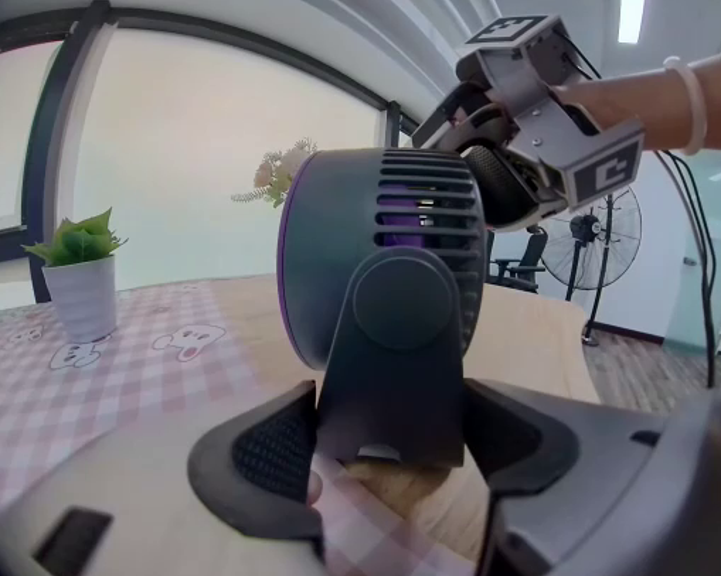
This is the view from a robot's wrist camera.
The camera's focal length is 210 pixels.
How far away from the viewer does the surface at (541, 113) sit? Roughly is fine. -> It's roughly 72 mm from the lens.
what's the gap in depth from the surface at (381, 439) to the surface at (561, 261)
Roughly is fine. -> 1612 mm behind.
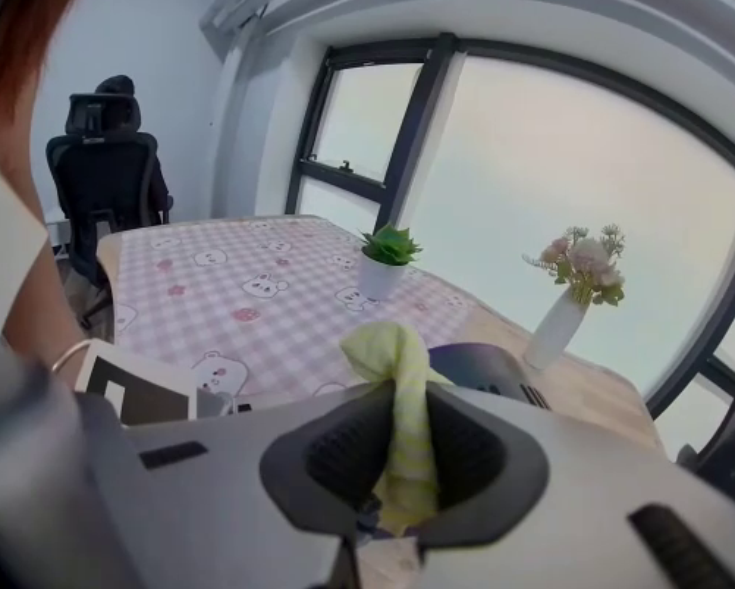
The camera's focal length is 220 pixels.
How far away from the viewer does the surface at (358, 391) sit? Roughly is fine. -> It's roughly 102 mm from the lens.
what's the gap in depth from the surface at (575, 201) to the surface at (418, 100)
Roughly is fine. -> 209 mm behind.
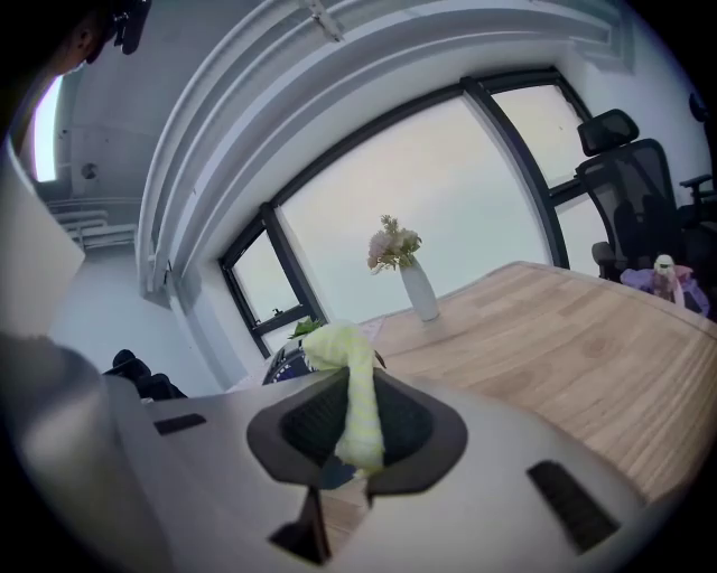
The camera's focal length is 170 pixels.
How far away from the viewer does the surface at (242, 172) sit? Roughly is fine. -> It's roughly 873 mm from the lens.
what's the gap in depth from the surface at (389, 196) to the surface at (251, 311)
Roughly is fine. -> 632 mm behind.
